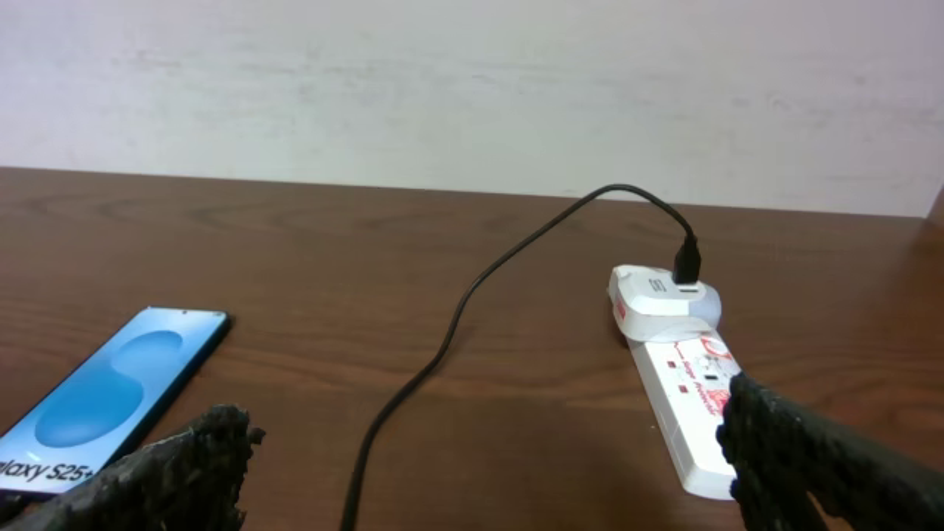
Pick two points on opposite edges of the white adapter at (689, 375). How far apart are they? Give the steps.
Actual span ≈ 6.2 cm
Edge pixels: (647, 393), (733, 358)
Span in pixels = √((733 - 647)² + (393 - 358)²) = 93 px
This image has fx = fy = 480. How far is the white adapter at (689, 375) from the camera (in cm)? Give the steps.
Distance = focal length · actual span / span in pixels = 480 · 6.2 / 93 = 32.0 cm
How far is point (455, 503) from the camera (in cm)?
25.3
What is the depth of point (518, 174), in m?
0.60
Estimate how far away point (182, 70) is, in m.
0.56
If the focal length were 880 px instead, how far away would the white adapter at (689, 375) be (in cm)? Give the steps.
Distance = focal length · actual span / span in pixels = 880 · 6.2 / 93 = 58.7 cm
